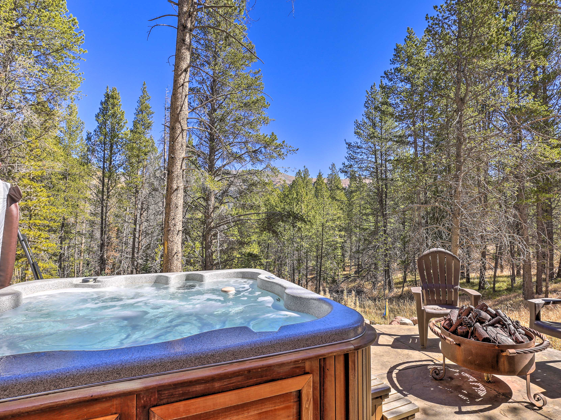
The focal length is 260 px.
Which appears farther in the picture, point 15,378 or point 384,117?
point 384,117

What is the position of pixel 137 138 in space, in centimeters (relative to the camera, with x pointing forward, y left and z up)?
(1155, 598, 300)

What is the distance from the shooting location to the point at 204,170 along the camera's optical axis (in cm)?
723

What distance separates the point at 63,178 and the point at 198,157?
6.82 m

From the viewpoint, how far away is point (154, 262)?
32.6 feet

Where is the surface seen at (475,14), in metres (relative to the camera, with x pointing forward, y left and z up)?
(4.75, -3.68, 3.70)

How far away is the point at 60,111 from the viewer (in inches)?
307

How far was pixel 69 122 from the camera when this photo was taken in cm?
1038

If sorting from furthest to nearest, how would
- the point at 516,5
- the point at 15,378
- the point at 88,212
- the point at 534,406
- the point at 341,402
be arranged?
the point at 88,212 > the point at 516,5 > the point at 534,406 > the point at 341,402 > the point at 15,378

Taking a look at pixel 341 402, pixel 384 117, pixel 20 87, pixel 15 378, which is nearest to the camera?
pixel 15 378

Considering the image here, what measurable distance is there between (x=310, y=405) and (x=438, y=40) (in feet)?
23.6

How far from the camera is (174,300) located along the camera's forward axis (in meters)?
3.13

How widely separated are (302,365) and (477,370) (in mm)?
1477

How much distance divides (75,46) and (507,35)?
34.0 ft

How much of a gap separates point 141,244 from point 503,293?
48.6 ft

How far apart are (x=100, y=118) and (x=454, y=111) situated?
12.7 m

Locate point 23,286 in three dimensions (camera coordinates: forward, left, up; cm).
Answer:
(301, 273, -82)

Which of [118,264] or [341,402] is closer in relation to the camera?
[341,402]

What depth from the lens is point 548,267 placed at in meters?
7.89

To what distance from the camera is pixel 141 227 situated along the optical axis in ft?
42.4

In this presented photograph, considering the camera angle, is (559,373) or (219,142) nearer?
(559,373)

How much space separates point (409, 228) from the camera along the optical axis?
749 cm

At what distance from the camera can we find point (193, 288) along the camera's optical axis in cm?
349
